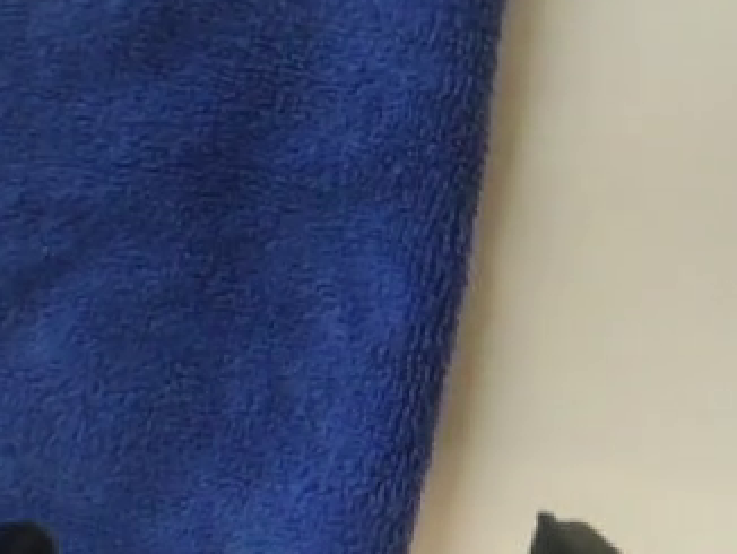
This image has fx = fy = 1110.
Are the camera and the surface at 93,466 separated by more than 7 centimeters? Yes.
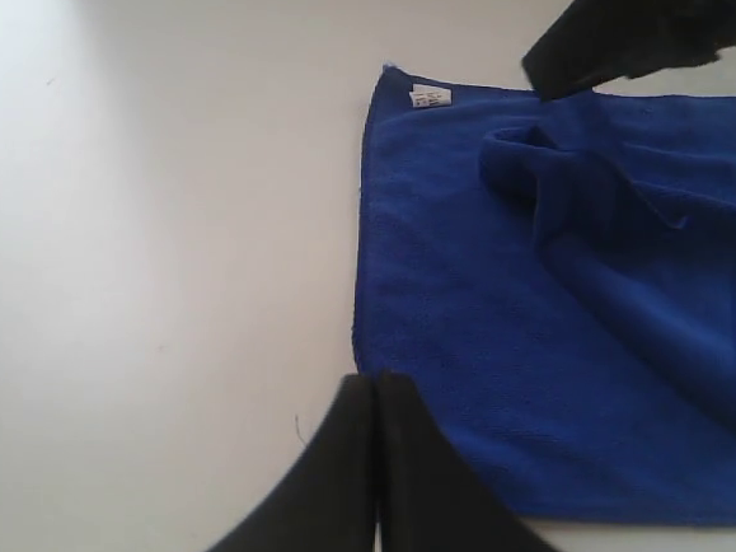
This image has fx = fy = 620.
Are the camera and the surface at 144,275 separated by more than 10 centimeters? Yes.
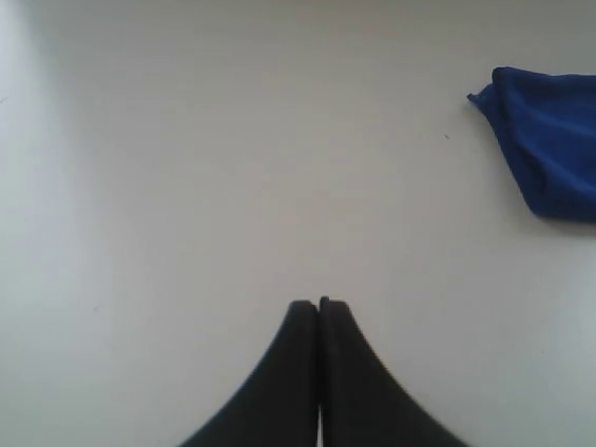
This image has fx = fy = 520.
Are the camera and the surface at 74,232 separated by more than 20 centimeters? Yes.
